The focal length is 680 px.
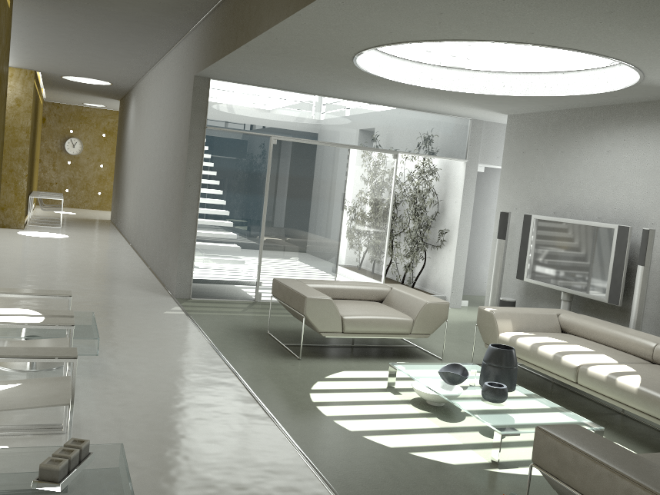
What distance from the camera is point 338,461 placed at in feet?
12.8

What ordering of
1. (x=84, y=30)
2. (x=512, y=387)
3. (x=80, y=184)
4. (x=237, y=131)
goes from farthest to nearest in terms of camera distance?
(x=80, y=184) → (x=84, y=30) → (x=237, y=131) → (x=512, y=387)

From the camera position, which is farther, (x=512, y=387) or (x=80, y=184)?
(x=80, y=184)

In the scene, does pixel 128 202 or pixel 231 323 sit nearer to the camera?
pixel 231 323

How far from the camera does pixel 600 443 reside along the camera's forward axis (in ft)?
9.72

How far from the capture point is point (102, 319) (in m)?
6.80

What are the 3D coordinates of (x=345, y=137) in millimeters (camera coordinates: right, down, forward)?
(205, -1442, 8898)

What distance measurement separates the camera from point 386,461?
399 centimetres

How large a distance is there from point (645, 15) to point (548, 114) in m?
4.26

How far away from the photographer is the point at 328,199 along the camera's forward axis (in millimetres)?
8876

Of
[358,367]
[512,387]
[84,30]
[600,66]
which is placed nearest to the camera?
[512,387]

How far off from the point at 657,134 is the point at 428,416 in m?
3.76

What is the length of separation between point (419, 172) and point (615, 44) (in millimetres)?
5614

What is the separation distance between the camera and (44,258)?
34.2 ft

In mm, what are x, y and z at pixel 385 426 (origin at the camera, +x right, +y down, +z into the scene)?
(367, 1195, 4583)

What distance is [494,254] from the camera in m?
8.88

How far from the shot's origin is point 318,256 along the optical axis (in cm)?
892

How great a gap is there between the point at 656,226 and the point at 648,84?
141 cm

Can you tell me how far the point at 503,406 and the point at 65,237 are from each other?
1099cm

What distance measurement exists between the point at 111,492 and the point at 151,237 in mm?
8408

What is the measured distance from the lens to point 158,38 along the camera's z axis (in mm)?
9116

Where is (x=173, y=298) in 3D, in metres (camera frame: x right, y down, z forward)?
(-1.91, 0.62, 8.28)
